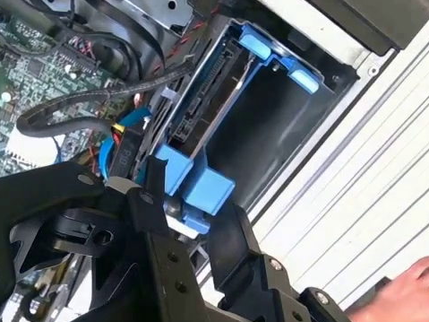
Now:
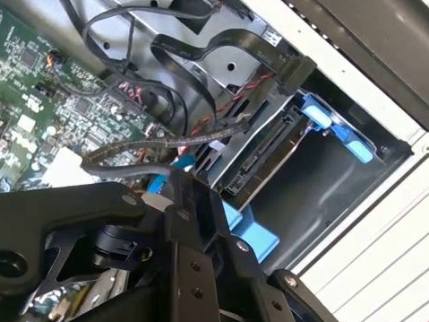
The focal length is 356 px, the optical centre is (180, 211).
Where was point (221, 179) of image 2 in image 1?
[169, 127]
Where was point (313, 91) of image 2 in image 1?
[251, 20]
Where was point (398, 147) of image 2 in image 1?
[347, 74]
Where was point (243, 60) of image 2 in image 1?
out of view
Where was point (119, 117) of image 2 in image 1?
[74, 76]
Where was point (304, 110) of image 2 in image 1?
[241, 41]
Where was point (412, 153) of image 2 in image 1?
[358, 78]
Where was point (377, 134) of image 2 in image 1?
[321, 61]
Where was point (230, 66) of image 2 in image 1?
[171, 4]
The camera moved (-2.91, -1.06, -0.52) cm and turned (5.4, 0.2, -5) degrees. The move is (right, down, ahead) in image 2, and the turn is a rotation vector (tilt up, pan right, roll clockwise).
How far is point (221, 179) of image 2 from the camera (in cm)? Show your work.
In image 1: (169, 127)
Lens distortion: small
With the camera's turn undone = (169, 127) rotated by (-5.4, -0.2, 5) degrees = (174, 161)
Disparity in x = 174 - 221 = -47 px
Pixels from centre = 174 - 180 = -6 px
Depth = (focal length * move right - pixels from centre * move ahead) / disparity = (356 * (-2.91) - (-6) * (-0.52)) / (-47) = (-1035.96 - 3.12) / (-47) = -1039.08 / (-47) = 22.1 cm
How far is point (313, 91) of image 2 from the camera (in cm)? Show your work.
In image 1: (251, 20)
Lens distortion: small
With the camera's turn undone = (251, 20) rotated by (-5.4, -0.2, 5) degrees = (261, 68)
Disparity in x = 261 - 313 = -52 px
Pixels from centre = 261 - 180 = 81 px
Depth = (focal length * move right - pixels from centre * move ahead) / disparity = (356 * (-2.91) - 81 * (-0.52)) / (-52) = (-1035.96 - (-42.12)) / (-52) = -993.84 / (-52) = 19.1 cm
